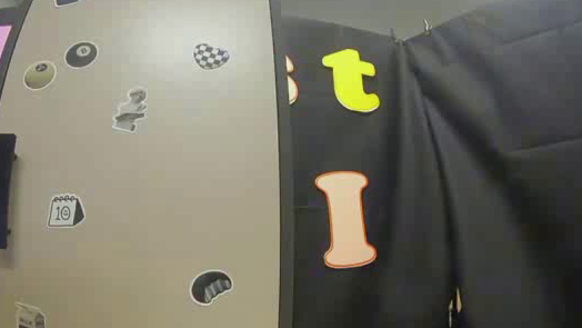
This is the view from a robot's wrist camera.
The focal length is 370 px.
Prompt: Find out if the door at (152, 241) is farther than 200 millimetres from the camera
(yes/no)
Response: yes

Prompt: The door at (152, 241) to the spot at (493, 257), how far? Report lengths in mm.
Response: 833 millimetres

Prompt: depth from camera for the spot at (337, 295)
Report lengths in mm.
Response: 977 millimetres

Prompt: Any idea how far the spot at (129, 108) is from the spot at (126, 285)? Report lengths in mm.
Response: 223 millimetres

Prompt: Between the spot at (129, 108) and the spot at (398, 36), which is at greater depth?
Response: the spot at (398, 36)

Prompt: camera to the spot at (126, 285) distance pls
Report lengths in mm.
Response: 337 millimetres

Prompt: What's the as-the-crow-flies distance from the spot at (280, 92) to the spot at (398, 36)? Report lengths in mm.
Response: 1104 millimetres

